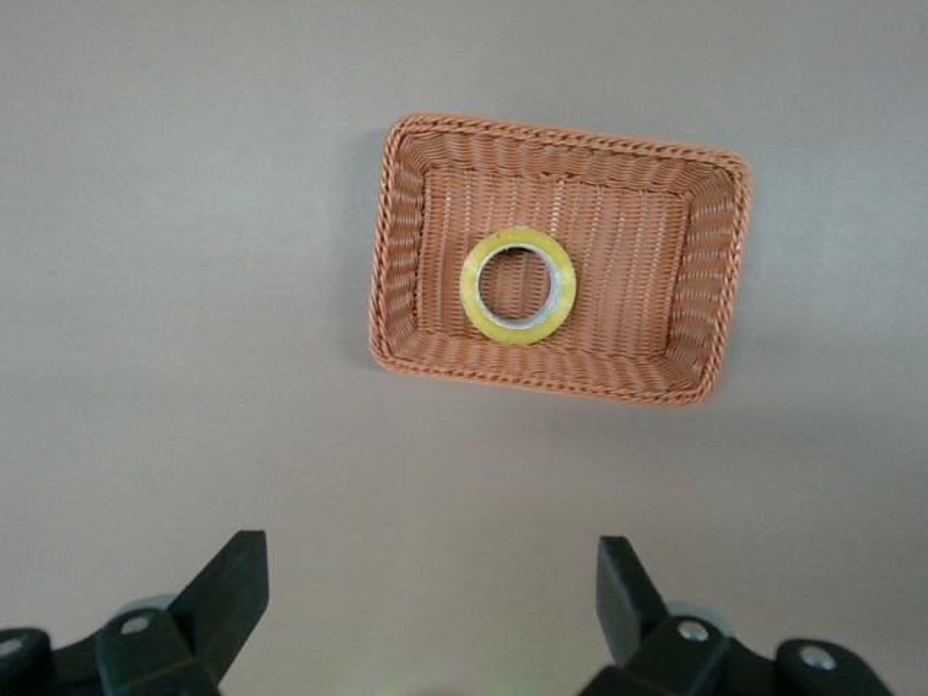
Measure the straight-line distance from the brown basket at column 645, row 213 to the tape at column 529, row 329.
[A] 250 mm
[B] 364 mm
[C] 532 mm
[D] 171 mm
[D]
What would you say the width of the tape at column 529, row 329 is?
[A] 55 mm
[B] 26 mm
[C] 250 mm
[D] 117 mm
[D]
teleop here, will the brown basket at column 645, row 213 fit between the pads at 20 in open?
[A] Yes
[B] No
[A]
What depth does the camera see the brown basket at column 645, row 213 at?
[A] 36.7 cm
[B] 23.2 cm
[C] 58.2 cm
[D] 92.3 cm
[C]
